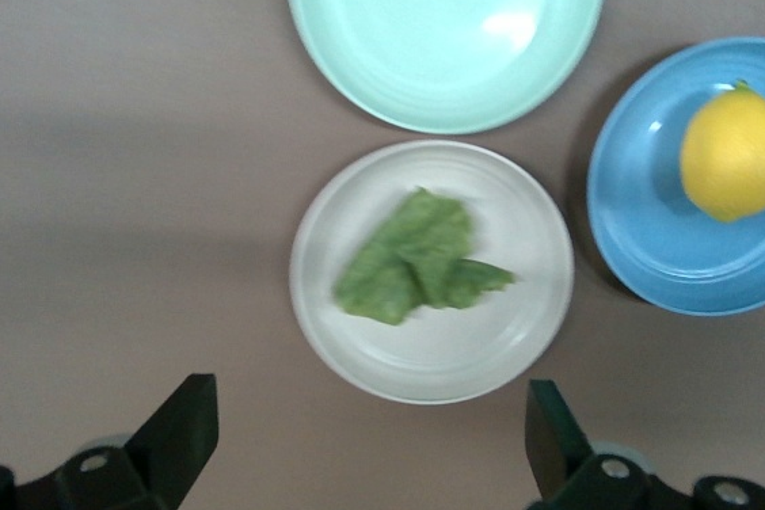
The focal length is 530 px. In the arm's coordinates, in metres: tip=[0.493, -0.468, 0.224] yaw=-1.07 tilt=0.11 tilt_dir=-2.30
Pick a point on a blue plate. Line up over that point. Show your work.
Blue plate: at (689, 263)
Going straight down, the gripper lands at: (379, 238)
Gap right in the picture ≈ 0.232 m
Gap up in the picture ≈ -0.031 m
Picture right, in the arm's axes = (cos(yaw), sin(yaw)) = (cos(-1.07), sin(-1.07)) = (0.480, -0.877)
Picture up, in the arm's axes = (-sin(yaw), cos(yaw)) = (0.877, 0.480)
Move = gap right × picture right + gap up × picture up = 0.232 × (0.480, -0.877) + (-0.031) × (0.877, 0.480) = (0.084, -0.218) m
Goal = tip + move = (0.493, -0.468) + (0.084, -0.218) = (0.577, -0.686) m
Length of the move = √(0.084² + (-0.218)²) = 0.234 m
Lined up already (within 0.02 m)? 0.234 ≥ 0.02, so no
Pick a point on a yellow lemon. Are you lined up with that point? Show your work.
Yellow lemon: at (737, 159)
Going straight down, the gripper lands at: (379, 238)
Gap right in the picture ≈ 0.223 m
Gap up in the picture ≈ 0.053 m
Picture right, in the arm's axes = (cos(yaw), sin(yaw)) = (cos(-1.07), sin(-1.07)) = (0.480, -0.877)
Picture up, in the arm's axes = (-sin(yaw), cos(yaw)) = (0.877, 0.480)
Move = gap right × picture right + gap up × picture up = 0.223 × (0.480, -0.877) + 0.053 × (0.877, 0.480) = (0.154, -0.170) m
Goal = tip + move = (0.493, -0.468) + (0.154, -0.170) = (0.647, -0.638) m
Length of the move = √(0.154² + (-0.170)²) = 0.229 m
Lined up (within 0.02 m)? 0.229 ≥ 0.02, so no
